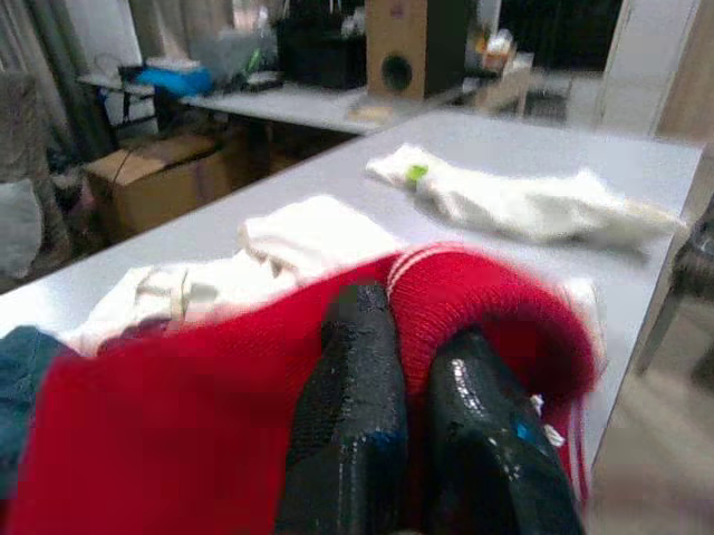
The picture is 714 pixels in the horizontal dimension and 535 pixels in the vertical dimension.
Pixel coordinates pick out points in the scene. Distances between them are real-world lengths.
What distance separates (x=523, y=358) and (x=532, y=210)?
2.152 ft

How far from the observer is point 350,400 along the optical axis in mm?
60

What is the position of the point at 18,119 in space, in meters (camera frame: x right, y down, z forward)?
(-0.809, -0.365, 1.081)

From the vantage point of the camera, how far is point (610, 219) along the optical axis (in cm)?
63.9

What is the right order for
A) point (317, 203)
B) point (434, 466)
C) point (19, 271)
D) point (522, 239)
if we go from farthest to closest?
1. point (19, 271)
2. point (522, 239)
3. point (317, 203)
4. point (434, 466)

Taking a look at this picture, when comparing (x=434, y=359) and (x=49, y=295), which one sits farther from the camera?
(x=49, y=295)

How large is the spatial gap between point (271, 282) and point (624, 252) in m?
0.524

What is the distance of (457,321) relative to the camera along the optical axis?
0.069 m

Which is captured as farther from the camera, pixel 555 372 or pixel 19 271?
pixel 19 271

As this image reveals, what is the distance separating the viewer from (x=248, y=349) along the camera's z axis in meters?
0.104

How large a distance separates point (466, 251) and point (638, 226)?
66.2 cm

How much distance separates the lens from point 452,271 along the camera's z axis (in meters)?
0.078

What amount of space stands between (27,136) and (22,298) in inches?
28.62

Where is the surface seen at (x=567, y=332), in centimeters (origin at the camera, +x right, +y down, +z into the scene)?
(3.4, 1.0, 7.3)

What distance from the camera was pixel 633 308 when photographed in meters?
0.547

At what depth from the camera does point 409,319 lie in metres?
0.074

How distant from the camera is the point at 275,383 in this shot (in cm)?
10.1

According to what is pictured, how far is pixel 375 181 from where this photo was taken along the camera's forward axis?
2.804 ft

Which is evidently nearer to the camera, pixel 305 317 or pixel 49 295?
pixel 305 317

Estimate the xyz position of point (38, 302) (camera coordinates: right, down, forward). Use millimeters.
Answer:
(-402, 38, 572)

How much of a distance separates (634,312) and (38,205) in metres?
1.250

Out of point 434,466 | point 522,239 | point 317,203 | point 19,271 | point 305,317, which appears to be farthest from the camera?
point 19,271

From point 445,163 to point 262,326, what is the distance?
857 mm
